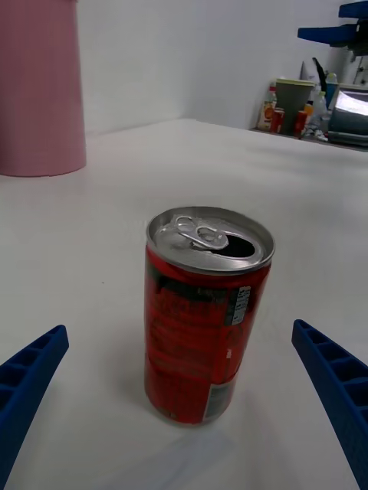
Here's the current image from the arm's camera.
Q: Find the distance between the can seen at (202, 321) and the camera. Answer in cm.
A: 11.6 cm
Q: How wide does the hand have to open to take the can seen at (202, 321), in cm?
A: 4.8 cm
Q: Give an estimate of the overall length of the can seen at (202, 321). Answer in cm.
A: 11.0 cm
